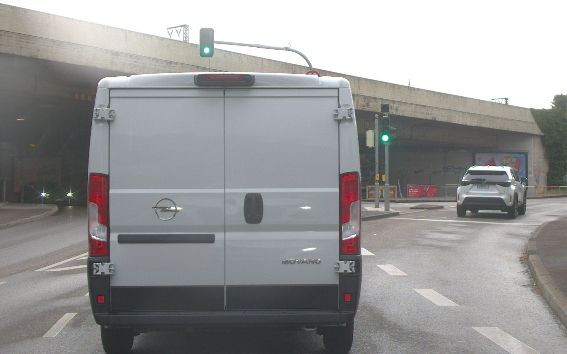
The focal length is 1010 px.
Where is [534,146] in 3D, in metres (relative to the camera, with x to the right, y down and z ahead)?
(17.98, -1.87, 71.84)

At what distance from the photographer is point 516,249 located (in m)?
18.7

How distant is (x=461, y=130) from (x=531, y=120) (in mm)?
5748

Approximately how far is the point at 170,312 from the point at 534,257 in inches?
431

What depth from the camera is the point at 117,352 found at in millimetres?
7733

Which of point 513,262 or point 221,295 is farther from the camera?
point 513,262

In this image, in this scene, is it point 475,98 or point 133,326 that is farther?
point 475,98

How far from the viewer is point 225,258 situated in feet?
23.9

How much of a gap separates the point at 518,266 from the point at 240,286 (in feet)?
31.3

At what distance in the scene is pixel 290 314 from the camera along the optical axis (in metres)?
7.25

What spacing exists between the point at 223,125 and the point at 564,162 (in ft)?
229

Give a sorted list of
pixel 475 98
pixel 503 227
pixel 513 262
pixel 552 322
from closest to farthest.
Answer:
pixel 552 322 → pixel 513 262 → pixel 503 227 → pixel 475 98

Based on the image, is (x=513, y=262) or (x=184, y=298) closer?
(x=184, y=298)

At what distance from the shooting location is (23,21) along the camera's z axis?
36705 millimetres

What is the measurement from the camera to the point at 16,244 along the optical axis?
67.3ft

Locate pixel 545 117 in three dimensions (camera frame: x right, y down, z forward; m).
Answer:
(18.57, -3.93, 71.18)

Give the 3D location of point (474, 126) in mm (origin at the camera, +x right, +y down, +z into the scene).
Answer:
(12736, -3050, 66889)

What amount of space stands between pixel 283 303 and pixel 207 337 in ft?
1.94

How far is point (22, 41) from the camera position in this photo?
36649mm

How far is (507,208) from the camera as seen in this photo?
29.8m

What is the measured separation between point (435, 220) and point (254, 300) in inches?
820

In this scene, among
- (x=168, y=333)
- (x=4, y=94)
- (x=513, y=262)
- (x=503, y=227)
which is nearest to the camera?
(x=168, y=333)

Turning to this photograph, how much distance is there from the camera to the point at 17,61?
3862 centimetres
